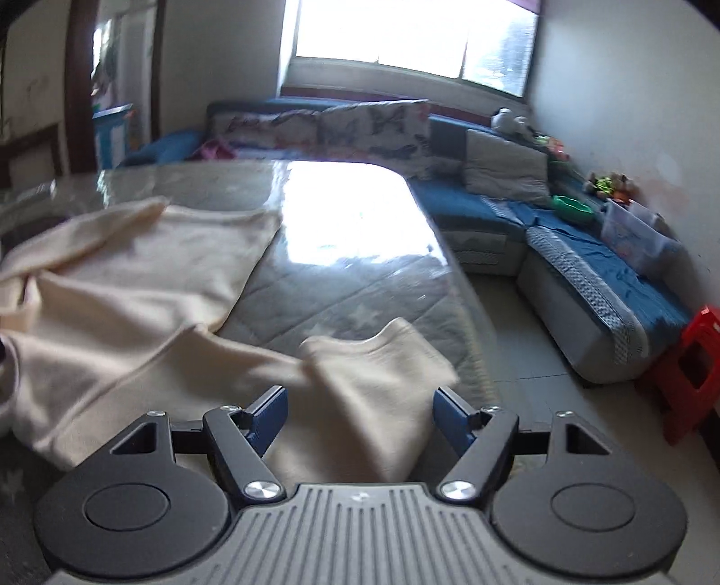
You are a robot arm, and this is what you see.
How far off is pixel (x=542, y=99) from whoever took this picture?
Approx. 211cm

From the camera, how far is pixel (x=265, y=249)?
Approx. 34cm

How far is pixel (x=441, y=134) from me, looking through this camera?
Approx. 181cm

Which sits further from the lens, pixel (x=204, y=282) or pixel (x=397, y=210)?
Pixel (x=397, y=210)

What's the depth of pixel (x=431, y=33) in this frame?
Approx. 204cm

Pixel (x=578, y=200) is how far from the camera?
Approx. 170cm

Straight-line distance, pixel (x=397, y=210) to pixel (x=542, y=99)?
Approx. 276cm

